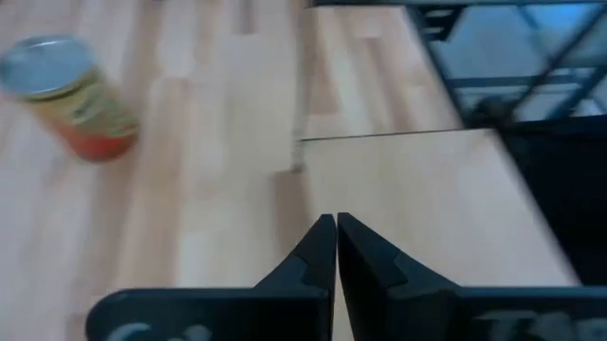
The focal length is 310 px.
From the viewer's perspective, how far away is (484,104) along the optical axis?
0.330m

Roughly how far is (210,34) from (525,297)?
0.461m

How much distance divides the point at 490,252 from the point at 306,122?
0.724 ft

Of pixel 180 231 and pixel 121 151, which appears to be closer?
pixel 180 231

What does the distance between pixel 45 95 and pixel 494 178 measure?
376 mm

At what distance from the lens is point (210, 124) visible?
0.342 meters

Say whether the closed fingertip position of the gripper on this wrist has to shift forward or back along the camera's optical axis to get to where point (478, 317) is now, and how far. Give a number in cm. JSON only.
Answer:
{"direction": "back", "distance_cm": 7.4}

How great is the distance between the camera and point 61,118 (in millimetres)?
247

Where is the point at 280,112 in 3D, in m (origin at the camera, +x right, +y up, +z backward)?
(-0.031, 0.072, -0.359)

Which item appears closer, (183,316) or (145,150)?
(183,316)

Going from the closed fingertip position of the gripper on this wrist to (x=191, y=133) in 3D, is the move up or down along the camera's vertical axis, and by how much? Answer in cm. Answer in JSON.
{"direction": "up", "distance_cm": 6.3}

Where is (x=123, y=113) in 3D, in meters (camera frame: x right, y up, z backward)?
(-0.179, 0.059, -0.298)

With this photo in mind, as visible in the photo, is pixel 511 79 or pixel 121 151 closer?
pixel 121 151

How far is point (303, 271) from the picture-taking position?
6.4 cm

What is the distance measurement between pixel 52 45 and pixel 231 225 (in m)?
0.207

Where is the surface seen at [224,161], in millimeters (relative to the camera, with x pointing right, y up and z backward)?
(-86, 12, -320)

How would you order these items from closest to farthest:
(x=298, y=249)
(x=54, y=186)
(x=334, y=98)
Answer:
(x=298, y=249) < (x=54, y=186) < (x=334, y=98)

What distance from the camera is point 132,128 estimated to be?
315 millimetres

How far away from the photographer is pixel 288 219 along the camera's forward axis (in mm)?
294

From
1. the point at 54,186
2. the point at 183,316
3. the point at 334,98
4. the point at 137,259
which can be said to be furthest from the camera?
the point at 334,98

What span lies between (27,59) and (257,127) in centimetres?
19.9

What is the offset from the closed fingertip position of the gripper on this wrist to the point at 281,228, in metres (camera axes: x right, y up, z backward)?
(-0.034, -0.033, -0.179)

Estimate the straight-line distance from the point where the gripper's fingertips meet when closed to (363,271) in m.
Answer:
0.036

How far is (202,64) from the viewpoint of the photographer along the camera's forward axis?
1.273 ft

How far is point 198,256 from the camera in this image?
0.886 feet

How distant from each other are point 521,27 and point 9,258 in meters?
2.554

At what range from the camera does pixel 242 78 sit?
381mm
